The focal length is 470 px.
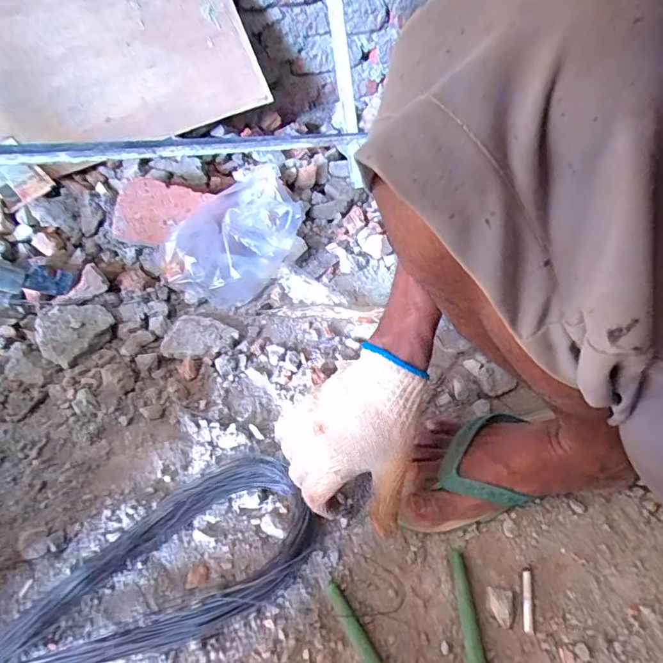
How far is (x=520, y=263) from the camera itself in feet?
0.566

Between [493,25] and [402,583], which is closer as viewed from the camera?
[493,25]

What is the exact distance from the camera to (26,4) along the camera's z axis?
0.645 meters

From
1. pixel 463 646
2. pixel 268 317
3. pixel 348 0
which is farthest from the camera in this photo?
pixel 348 0

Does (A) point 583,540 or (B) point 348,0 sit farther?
(B) point 348,0

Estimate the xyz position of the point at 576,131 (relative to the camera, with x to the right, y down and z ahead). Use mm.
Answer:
(71, -58, 136)

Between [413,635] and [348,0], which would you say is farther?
[348,0]

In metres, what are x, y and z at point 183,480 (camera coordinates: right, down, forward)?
(-0.161, 0.161, 0.512)

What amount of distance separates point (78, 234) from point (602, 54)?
30.78 inches

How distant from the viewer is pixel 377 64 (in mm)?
1249

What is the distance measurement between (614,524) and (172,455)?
47.3cm

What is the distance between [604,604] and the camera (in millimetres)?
419

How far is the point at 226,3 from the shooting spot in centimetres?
87.6

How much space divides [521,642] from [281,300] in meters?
0.513

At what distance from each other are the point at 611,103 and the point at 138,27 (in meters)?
0.862

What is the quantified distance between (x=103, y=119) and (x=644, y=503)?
0.900 m

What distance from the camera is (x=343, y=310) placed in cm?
70.3

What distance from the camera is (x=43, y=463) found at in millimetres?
514

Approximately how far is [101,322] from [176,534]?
324mm

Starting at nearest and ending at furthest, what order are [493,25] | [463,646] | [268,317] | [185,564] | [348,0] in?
[493,25] → [463,646] → [185,564] → [268,317] → [348,0]

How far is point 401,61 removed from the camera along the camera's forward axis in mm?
173

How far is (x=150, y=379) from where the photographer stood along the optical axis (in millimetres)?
611

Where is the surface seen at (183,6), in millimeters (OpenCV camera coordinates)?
(-254, -556, 809)
